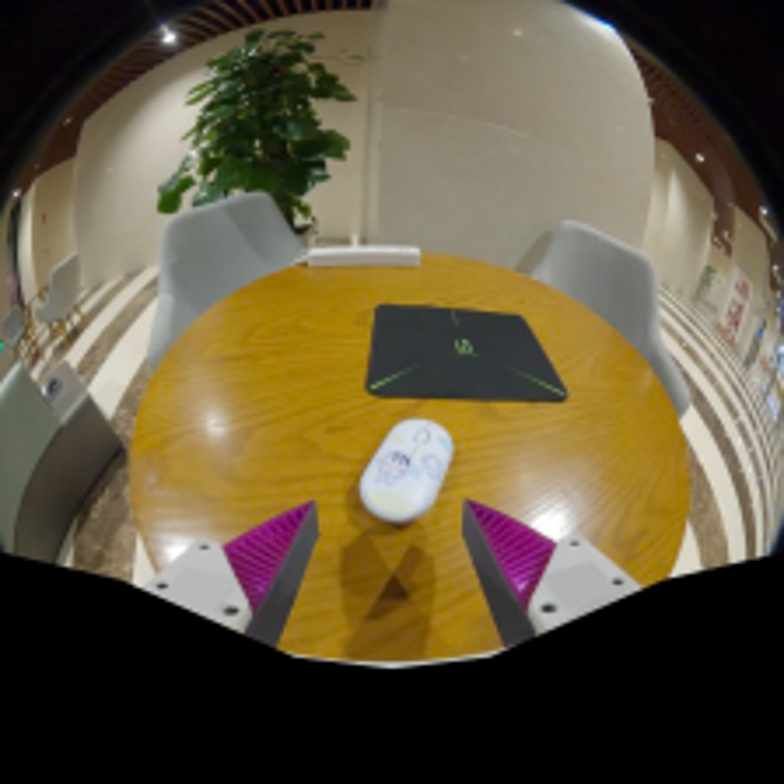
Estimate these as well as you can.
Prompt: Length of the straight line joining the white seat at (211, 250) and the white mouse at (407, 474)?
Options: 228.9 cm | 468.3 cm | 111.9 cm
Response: 111.9 cm

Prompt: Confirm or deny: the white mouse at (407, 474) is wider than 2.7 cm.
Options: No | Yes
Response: Yes

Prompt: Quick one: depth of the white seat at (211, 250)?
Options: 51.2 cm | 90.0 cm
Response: 90.0 cm

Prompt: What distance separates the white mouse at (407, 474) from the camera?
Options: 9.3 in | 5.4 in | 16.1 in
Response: 9.3 in

